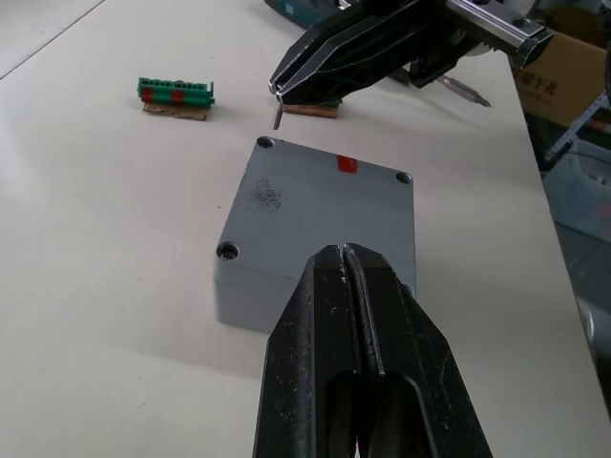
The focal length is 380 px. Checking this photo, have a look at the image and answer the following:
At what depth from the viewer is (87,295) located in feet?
0.574

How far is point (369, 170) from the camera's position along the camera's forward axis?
0.178 meters

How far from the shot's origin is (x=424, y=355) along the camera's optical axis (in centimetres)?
6.2

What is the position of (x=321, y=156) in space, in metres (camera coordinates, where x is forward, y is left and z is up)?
(0.178, -0.007, 0.033)

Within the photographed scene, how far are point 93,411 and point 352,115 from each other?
0.252 m

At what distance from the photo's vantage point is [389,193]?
0.172 m

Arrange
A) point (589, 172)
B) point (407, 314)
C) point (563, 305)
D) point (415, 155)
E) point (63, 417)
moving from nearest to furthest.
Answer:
point (407, 314) → point (63, 417) → point (563, 305) → point (415, 155) → point (589, 172)

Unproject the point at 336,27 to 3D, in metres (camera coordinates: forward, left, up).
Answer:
(0.156, -0.012, 0.083)

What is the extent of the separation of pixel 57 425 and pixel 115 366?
2.7cm

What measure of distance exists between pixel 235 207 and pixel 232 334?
64 millimetres

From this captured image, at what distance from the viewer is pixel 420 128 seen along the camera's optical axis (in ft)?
1.006

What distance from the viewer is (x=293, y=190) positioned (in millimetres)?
162

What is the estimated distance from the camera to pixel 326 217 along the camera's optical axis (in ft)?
0.514

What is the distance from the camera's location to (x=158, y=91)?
25.2 centimetres

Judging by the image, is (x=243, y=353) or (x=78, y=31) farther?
(x=78, y=31)

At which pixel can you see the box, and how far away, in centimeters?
[315,234], 15.0 centimeters

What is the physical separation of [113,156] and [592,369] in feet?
0.972

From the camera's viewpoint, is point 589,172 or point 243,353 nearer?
point 243,353
